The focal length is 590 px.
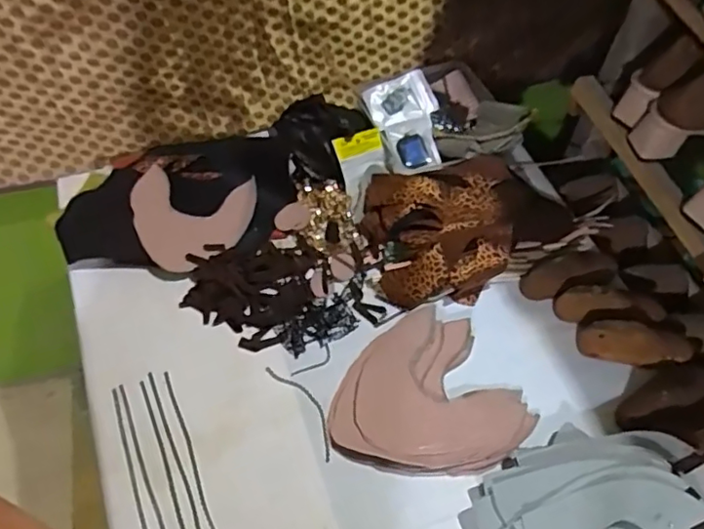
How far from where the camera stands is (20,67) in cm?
83.4

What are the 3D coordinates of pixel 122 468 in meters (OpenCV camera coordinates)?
(-0.253, 0.225, 0.651)

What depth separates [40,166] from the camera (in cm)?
97.7

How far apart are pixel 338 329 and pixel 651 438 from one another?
36.9 centimetres

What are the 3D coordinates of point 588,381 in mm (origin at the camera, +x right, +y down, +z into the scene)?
(291, 143, 727)

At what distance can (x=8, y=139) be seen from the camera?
928 mm

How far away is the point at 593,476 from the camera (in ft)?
1.96

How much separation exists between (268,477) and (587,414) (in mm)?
376

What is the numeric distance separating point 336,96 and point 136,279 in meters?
0.48

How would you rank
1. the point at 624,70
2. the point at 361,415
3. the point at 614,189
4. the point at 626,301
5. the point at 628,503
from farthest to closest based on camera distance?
the point at 614,189 → the point at 624,70 → the point at 626,301 → the point at 361,415 → the point at 628,503

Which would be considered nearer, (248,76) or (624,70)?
(624,70)

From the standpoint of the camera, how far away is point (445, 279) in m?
0.74

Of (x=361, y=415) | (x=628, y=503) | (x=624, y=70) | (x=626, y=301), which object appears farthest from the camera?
(x=624, y=70)

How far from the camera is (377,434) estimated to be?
0.66 metres

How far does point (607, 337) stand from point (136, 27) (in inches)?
29.61

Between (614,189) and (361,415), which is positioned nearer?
(361,415)

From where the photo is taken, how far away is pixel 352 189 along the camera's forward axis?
0.81 meters

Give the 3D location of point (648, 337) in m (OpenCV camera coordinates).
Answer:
(0.355, 0.087, 0.706)

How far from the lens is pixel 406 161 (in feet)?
2.84

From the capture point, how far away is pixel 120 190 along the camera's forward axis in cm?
82.4

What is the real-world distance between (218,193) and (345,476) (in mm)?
426

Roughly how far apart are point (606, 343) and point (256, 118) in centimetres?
65.7

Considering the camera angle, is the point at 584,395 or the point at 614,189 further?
the point at 614,189
